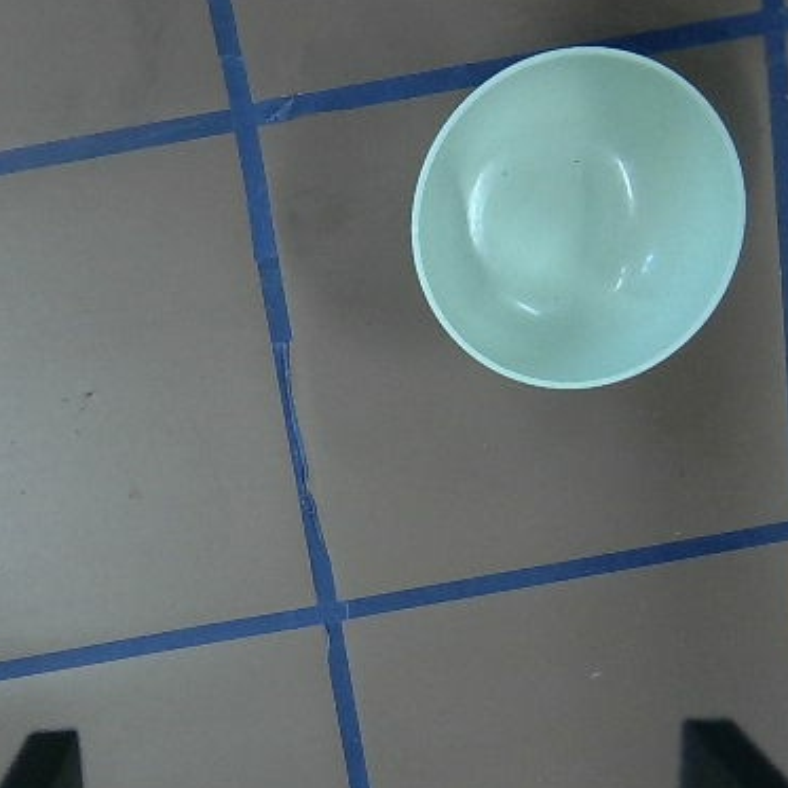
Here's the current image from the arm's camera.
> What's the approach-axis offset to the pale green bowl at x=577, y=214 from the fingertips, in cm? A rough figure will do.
Roughly 30 centimetres
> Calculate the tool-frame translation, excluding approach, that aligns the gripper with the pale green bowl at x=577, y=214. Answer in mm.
112 millimetres to the right; 106 millimetres up
